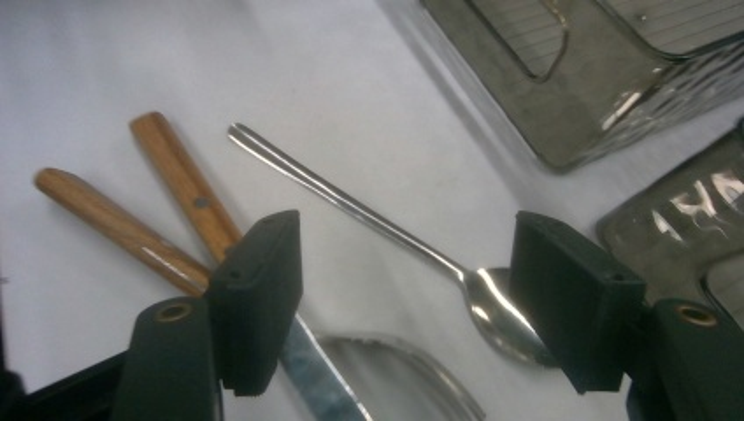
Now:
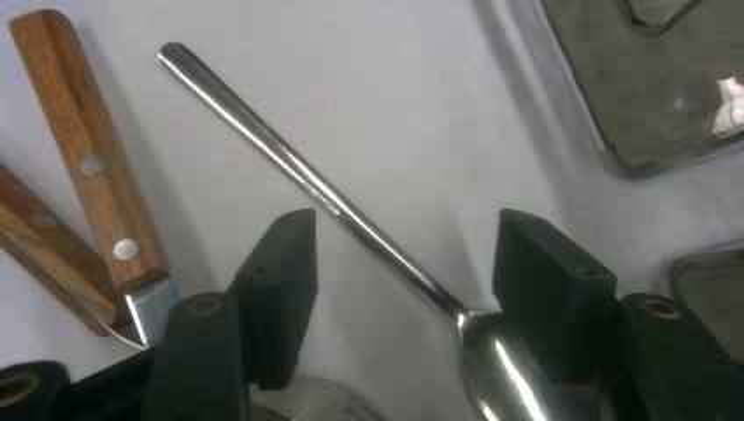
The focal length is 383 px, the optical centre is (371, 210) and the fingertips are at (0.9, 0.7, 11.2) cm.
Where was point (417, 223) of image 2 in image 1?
[422, 220]
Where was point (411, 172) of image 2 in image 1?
[411, 188]
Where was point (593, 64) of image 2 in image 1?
[518, 106]
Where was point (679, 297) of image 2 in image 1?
[607, 243]
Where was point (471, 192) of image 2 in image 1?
[454, 195]
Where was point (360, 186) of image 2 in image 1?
[378, 201]
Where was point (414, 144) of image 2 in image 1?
[410, 170]
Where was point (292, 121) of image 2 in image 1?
[323, 165]
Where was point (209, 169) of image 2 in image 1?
[271, 202]
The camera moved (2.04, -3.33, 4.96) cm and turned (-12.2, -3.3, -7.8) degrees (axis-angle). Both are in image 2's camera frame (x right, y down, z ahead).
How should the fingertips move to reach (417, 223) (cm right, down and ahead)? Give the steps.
Same point in image 1: (422, 220)
Lens distortion: small
With the camera's turn undone = (422, 220) rotated by (12.2, 3.3, 7.8) degrees = (449, 146)
Disparity in y = 146 - 223 = -77 px
Pixels from centre = 146 - 210 = -64 px
Depth = (focal length · move down - pixels from centre · move ahead) / disparity = (383 · (-3.33) - (-64) · 4.96) / (-77) = (-1275.39 - (-317.44)) / (-77) = -957.95 / (-77) = 12.4 cm
Right of the camera = (x - centre x) · depth / focal length = (417 - 371) · 12.4 / 383 = 1.5 cm
Down from the camera = (y - centre y) · depth / focal length = (223 - 210) · 12.4 / 383 = 0.4 cm
Offset = (right, down, depth) - fingertips = (1.5, 0.4, 12.4) - (0.9, 0.7, 11.2) = (0.6, -0.3, 1.2) cm
Between the fingers? maybe
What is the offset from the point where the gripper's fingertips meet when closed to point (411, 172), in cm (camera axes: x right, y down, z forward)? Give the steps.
Same point in image 1: (411, 188)
Lens distortion: small
With the camera's turn undone = (411, 188) rotated by (12.2, 3.3, 7.8) degrees = (444, 111)
Disparity in y = 111 - 172 = -61 px
Pixels from centre = 111 - 210 = -99 px
Depth = (focal length · move down - pixels from centre · move ahead) / disparity = (383 · (-3.33) - (-99) · 4.96) / (-61) = (-1275.39 - (-491.04)) / (-61) = -784.35 / (-61) = 12.9 cm
Right of the camera = (x - centre x) · depth / focal length = (411 - 371) · 12.9 / 383 = 1.3 cm
Down from the camera = (y - centre y) · depth / focal length = (172 - 210) · 12.9 / 383 = -1.3 cm
Offset = (right, down, depth) - fingertips = (1.3, -1.3, 12.9) - (0.9, 0.7, 11.2) = (0.4, -2.0, 1.7) cm
Between the fingers? no
